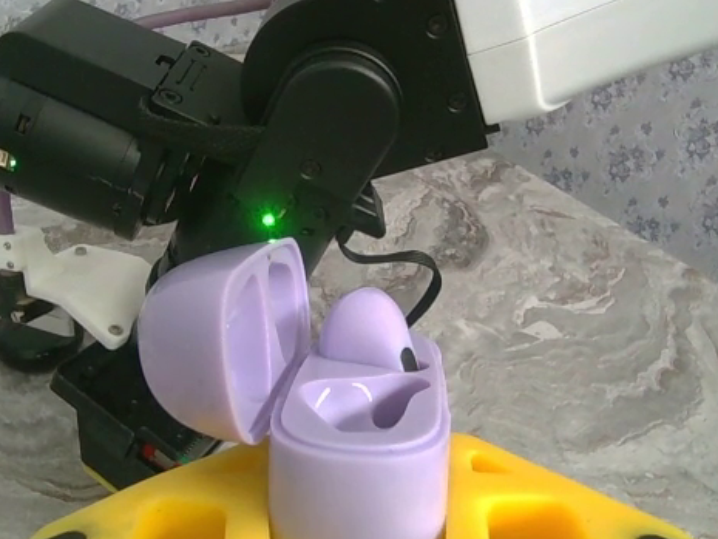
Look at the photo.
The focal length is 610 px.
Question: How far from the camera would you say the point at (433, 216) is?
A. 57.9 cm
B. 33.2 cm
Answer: A

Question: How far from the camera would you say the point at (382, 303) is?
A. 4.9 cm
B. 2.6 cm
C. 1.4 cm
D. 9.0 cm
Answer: D

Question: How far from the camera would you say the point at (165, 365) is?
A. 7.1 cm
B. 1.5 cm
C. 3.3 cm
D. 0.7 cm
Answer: A

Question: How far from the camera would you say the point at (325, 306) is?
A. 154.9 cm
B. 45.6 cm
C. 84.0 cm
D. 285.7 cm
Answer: B

